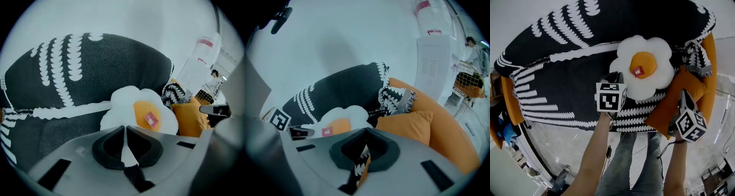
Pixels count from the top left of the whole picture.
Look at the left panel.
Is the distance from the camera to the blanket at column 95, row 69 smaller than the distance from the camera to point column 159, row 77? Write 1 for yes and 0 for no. 1
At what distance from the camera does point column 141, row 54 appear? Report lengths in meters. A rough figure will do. about 0.20 meters
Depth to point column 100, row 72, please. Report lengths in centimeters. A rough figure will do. about 18 centimeters
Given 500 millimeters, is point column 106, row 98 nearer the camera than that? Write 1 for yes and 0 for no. 1
